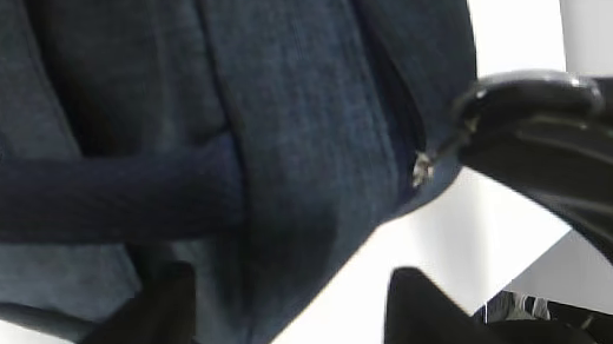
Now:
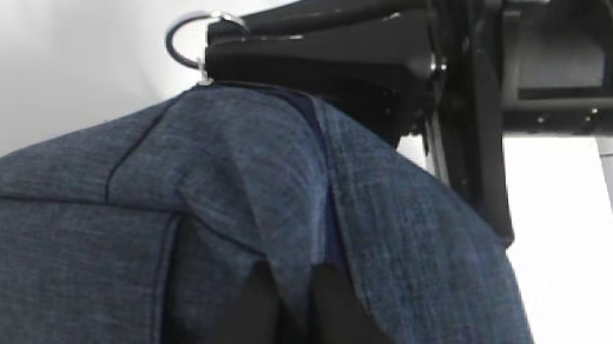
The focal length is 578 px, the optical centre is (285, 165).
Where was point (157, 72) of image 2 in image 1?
out of view
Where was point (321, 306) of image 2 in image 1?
on the gripper
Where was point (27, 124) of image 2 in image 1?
out of view
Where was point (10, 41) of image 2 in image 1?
out of view
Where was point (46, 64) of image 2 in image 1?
out of view
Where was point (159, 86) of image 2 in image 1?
out of view
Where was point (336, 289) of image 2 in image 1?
on the gripper
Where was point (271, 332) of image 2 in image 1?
on the gripper
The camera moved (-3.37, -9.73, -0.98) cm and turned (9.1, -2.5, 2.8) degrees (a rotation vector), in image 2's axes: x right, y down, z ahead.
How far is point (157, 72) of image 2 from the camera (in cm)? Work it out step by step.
Same point in image 1: out of view, so can't triangulate
Depth ~ 35.8 cm
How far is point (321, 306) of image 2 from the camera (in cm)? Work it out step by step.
Same point in image 1: it moves with the camera, so can't triangulate
Depth ~ 9.8 cm
